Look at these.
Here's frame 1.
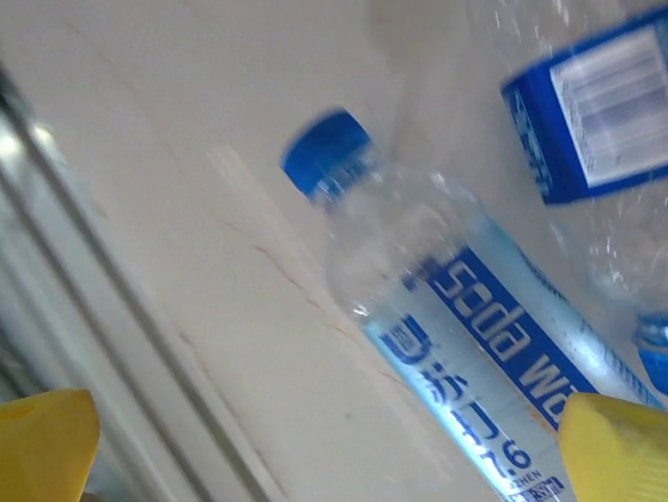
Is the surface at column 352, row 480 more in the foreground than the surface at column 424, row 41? No
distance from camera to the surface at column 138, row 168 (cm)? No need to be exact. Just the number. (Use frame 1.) 23
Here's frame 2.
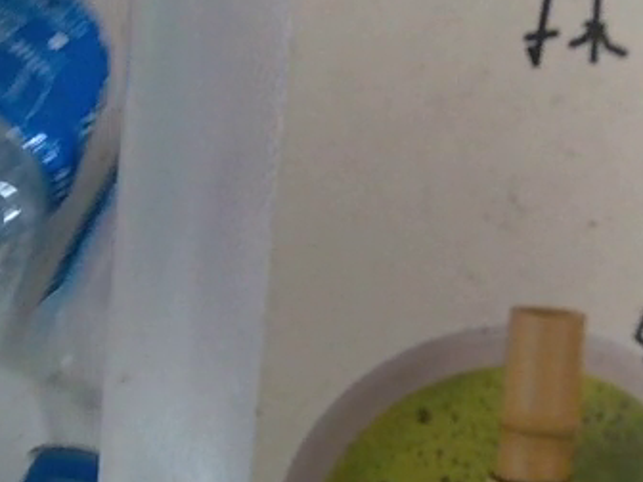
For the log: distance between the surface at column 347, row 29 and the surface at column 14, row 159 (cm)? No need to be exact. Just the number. 14
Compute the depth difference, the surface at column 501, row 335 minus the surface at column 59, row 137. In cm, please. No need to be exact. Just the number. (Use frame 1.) -10
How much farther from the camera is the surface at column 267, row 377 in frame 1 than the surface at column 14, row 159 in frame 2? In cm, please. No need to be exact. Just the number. 5
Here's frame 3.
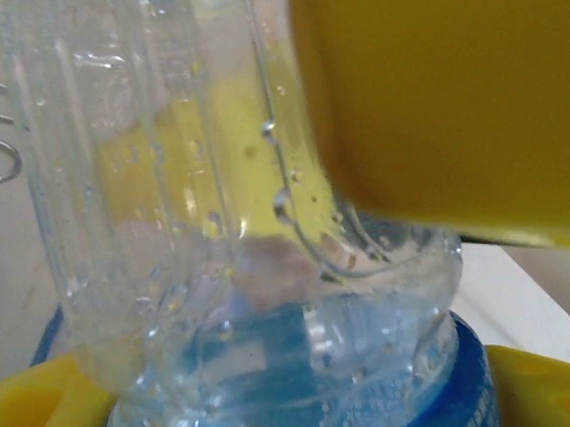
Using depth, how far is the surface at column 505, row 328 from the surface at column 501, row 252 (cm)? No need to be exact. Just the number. 13
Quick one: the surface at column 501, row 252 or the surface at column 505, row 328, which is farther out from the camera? surface at column 501, row 252
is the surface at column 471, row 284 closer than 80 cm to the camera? Yes
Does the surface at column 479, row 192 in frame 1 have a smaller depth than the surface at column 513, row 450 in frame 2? No
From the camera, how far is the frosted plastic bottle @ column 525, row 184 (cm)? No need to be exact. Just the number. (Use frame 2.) 5
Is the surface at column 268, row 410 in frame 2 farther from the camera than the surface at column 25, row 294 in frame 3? No
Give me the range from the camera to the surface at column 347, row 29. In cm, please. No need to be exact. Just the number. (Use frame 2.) 5
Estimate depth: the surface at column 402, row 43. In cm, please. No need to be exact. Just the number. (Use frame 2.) 5
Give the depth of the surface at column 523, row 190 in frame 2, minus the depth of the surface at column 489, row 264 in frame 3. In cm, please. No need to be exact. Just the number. -52
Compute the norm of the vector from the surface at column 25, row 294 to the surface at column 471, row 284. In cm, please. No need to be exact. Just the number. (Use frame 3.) 44
